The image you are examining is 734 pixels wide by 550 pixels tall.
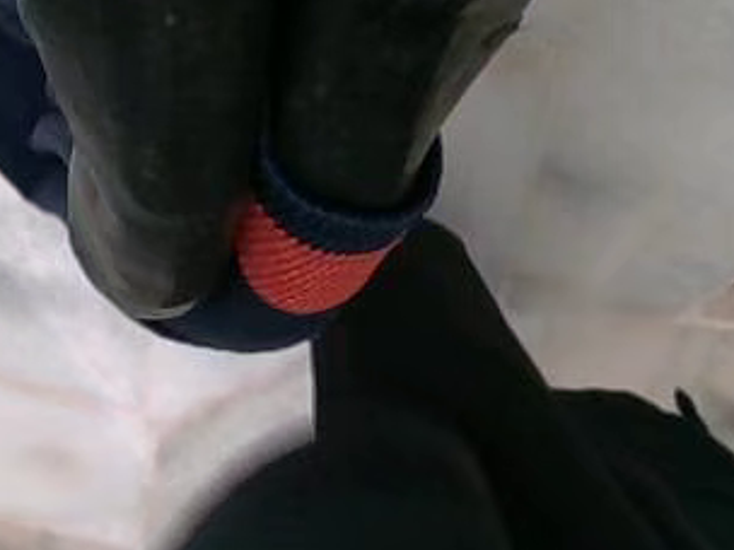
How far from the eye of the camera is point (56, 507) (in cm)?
69.8

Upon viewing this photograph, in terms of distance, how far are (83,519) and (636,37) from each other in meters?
0.518

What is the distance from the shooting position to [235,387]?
2.279ft

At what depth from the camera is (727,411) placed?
0.788 metres

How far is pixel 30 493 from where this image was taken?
2.262 ft

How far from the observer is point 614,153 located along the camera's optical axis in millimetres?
700

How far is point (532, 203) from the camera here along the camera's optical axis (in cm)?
69.7

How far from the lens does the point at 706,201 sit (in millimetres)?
726

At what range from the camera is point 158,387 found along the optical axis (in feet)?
2.240

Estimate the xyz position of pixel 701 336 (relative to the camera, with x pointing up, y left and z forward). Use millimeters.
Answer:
(-47, -244, 761)

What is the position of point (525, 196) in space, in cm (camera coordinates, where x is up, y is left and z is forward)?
(5.3, -10.5, 69.4)

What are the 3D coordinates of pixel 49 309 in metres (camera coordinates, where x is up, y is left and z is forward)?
(-0.024, 0.221, 0.649)

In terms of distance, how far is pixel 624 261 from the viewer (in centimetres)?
72.6
